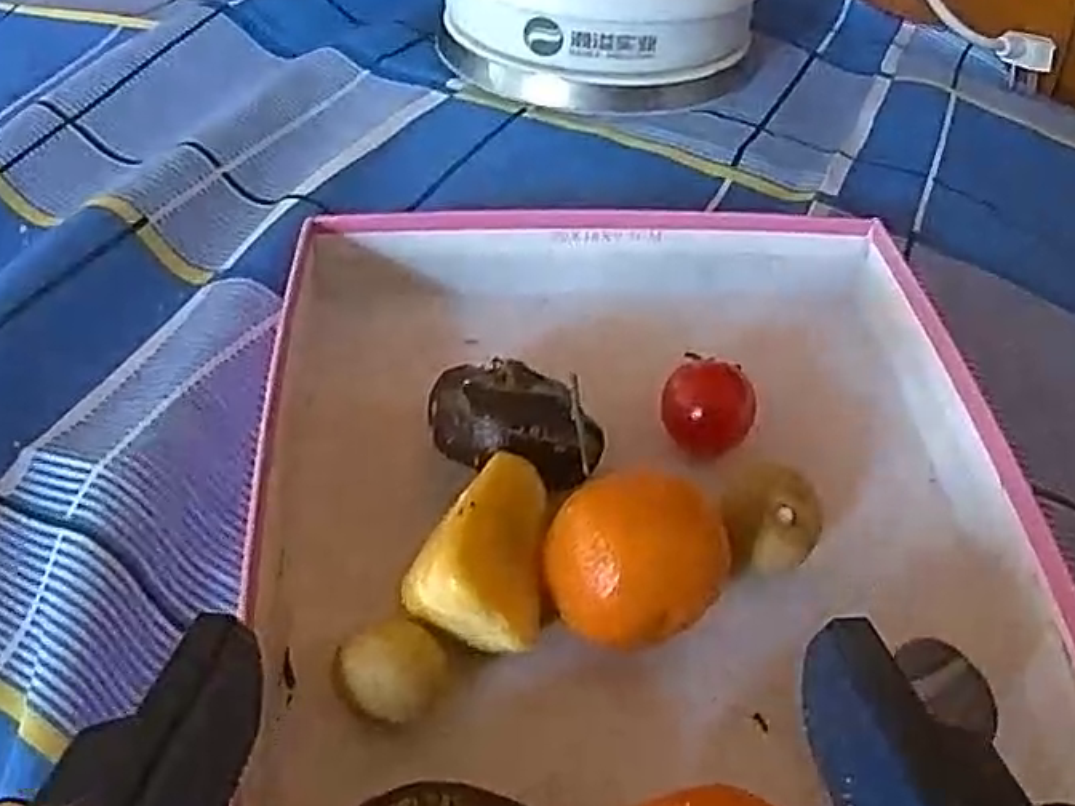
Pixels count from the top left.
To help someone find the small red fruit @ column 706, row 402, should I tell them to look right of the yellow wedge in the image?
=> yes
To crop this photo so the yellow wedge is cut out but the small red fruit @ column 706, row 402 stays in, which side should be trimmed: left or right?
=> left
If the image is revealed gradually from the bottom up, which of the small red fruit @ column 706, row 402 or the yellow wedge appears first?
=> the yellow wedge
